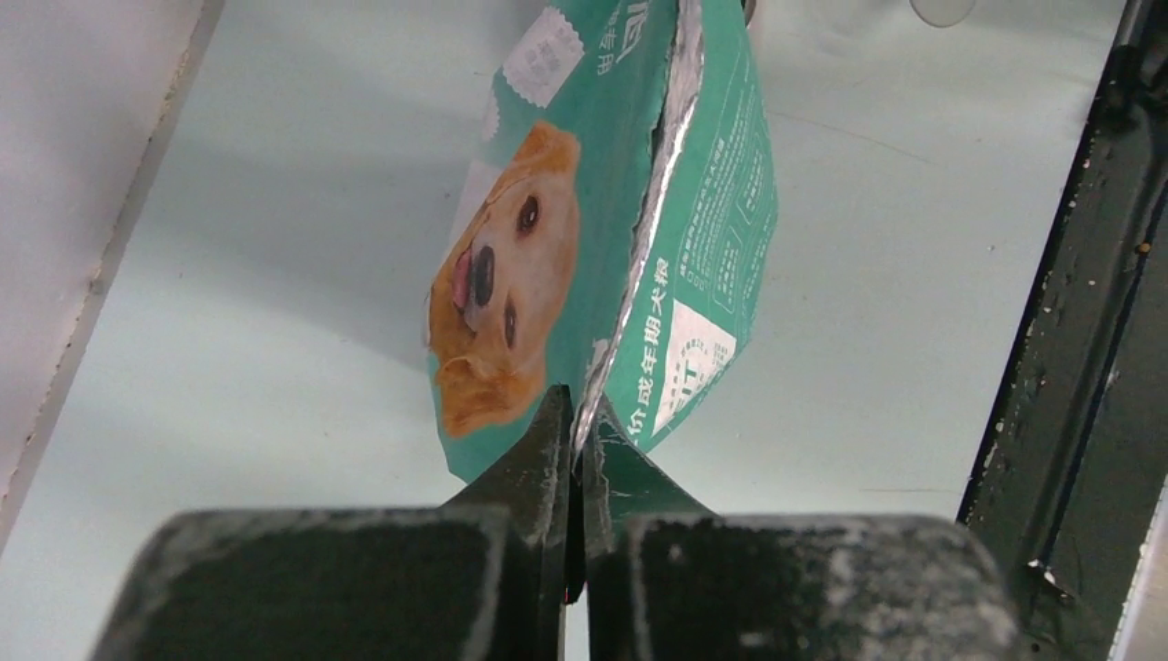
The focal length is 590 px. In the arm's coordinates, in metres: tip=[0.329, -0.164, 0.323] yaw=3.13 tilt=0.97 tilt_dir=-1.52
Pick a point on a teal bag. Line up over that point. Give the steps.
Teal bag: pixel (525, 331)
Spot straight below the gripper: (621, 388)
Error right in the picture ≈ -0.019 m
Error up in the picture ≈ 0.021 m
Picture right, in the arm's axes = (cos(yaw), sin(yaw)) = (cos(3.13), sin(3.13)) = (-1.000, 0.012)
Picture up, in the arm's axes = (-sin(yaw), cos(yaw)) = (-0.012, -1.000)
Move = error right · picture right + error up · picture up = -0.019 · (-1.000, 0.012) + 0.021 · (-0.012, -1.000) = (0.019, -0.021) m
Target = tip + move = (0.329, -0.164) + (0.019, -0.021) = (0.348, -0.185) m
Length of the move = √(0.019² + (-0.021)²) = 0.028 m
Lined up before the move (within 0.02 m)? 0.028 ≥ 0.02, so no
